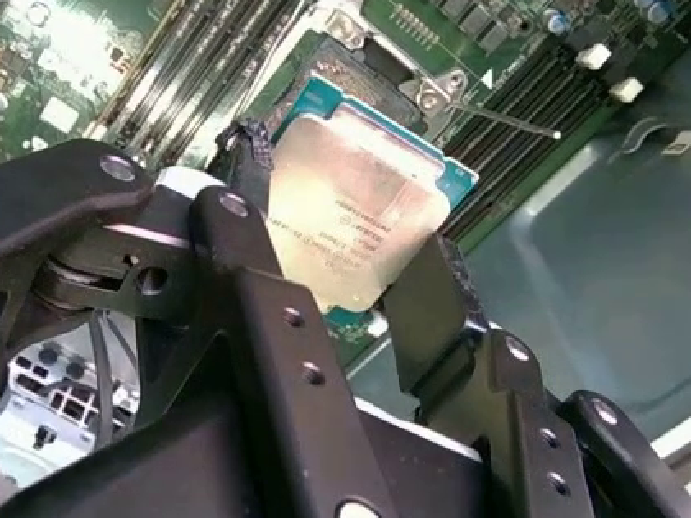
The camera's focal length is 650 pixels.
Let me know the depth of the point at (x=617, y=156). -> 27.8 cm
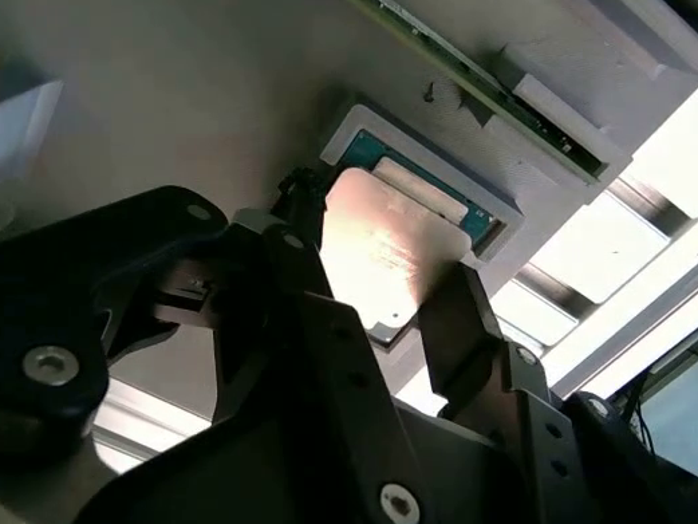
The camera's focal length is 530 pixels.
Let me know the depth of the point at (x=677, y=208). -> 16.6 cm
